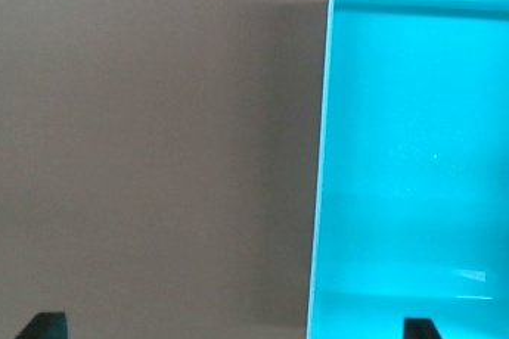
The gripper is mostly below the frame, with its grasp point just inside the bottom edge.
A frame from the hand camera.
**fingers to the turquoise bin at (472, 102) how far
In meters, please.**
0.447 m.

